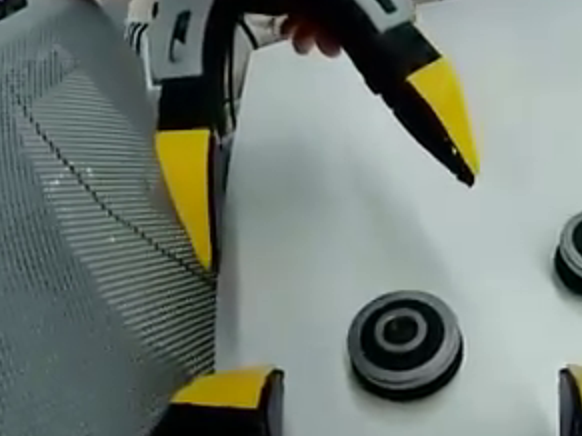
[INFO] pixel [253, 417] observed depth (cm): 9.2
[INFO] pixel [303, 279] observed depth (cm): 21.0
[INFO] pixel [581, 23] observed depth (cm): 35.2
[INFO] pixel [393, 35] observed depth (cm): 15.3
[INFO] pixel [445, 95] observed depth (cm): 14.8
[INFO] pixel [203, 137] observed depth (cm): 15.1
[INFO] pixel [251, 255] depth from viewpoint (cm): 23.7
